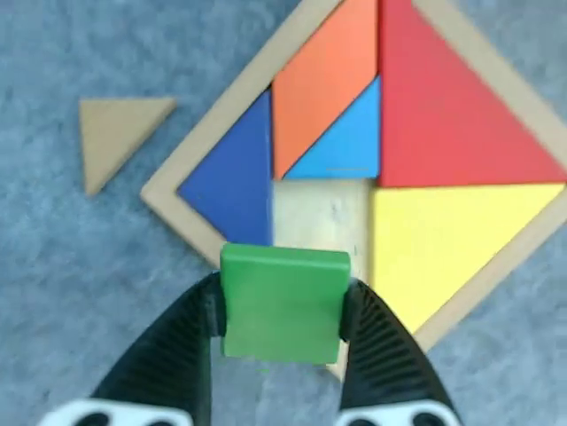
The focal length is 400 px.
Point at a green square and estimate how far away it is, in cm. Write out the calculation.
Pixel: (283, 306)
Edge pixels: (225, 300), (342, 308)
Apparent span = √((342 − 225)² + (308 − 300)²) = 117 px
True span ≈ 3.5 cm
Depth = focal length × true span ÷ apparent span = 400 × 3.5 ÷ 117 = 12.0 cm
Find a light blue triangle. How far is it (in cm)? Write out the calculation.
Pixel: (341, 146)
Edge pixels: (330, 126), (379, 172)
Apparent span = √((379 − 330)² + (172 − 126)²) = 67 px
True span ≈ 2.3 cm
Depth = focal length × true span ÷ apparent span = 400 × 2.3 ÷ 67 = 13.7 cm
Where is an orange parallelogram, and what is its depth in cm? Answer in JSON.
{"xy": [324, 85], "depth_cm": 13.7}
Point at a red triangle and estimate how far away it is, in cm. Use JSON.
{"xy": [452, 106], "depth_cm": 13.8}
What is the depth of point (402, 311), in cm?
15.0
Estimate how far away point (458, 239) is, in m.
0.14
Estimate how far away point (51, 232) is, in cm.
15.7
